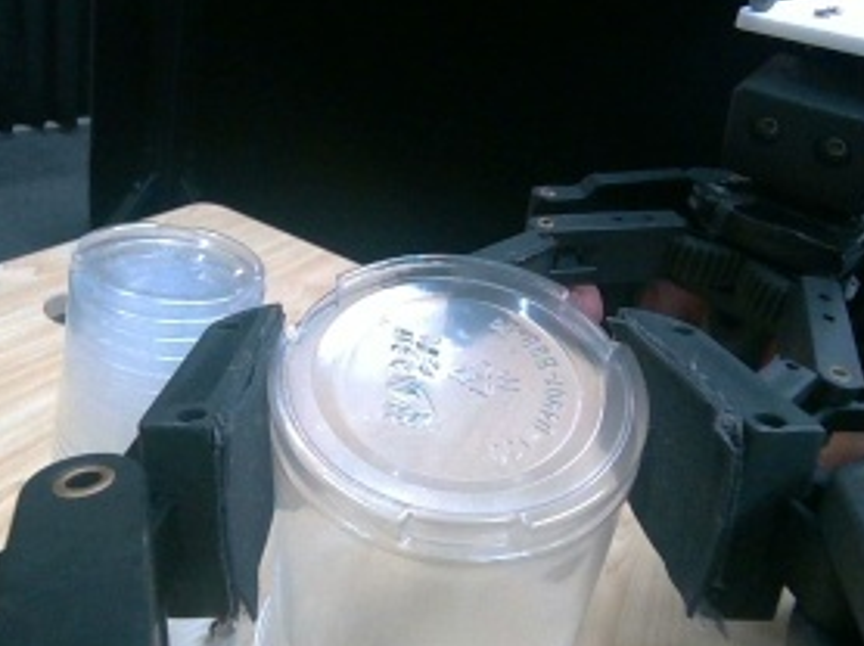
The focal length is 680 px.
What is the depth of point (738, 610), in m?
0.08
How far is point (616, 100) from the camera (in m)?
1.04
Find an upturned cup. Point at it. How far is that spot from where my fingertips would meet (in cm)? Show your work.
Where the fingertips would meet: at (442, 383), depth ≈ 11.4 cm
Upturned cup: at (449, 479), depth ≈ 8.1 cm
Ahead = object depth − fingertip depth = 8.1 − 11.4 = -3.3 cm
Right of the fingertips ≈ -0.2 cm
Down from the fingertips ≈ 0.9 cm
Total distance = √(ahead² + right² + down²) = √((-3.3)² + (-0.2)² + 0.9²) = 3.4 cm
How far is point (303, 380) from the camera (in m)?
0.09
